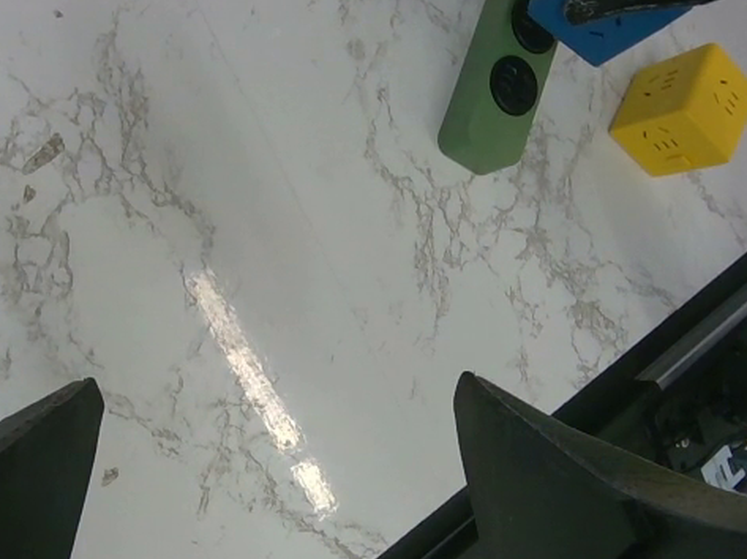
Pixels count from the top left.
Suppose the image is cut in two down the middle and only the left piece is saved. Is the yellow block at (686, 109) in the saved piece?
1: yes
2: no
=> 2
Measuring the gap starting at the yellow block at (686, 109) and ending at the gripper, which direction would the ruler point, from the camera's view, left or right?
1: left
2: right
=> 1
